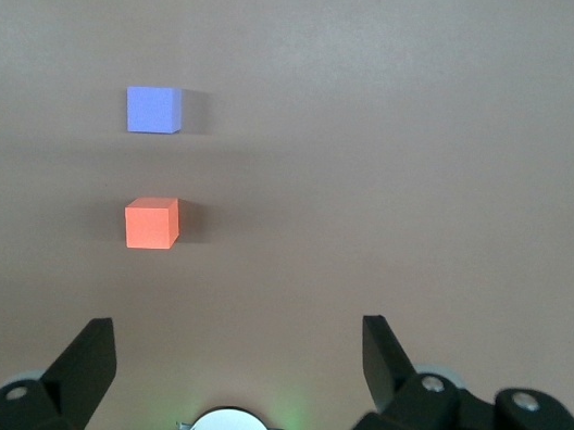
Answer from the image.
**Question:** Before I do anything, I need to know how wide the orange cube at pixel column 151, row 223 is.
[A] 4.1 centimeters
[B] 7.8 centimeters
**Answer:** B

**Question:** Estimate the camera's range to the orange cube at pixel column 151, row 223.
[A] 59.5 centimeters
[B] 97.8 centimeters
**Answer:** A

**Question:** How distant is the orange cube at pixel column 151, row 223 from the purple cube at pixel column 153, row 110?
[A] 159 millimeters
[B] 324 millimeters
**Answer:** A

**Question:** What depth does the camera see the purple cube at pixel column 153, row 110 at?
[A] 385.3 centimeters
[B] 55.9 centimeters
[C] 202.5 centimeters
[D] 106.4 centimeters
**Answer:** B

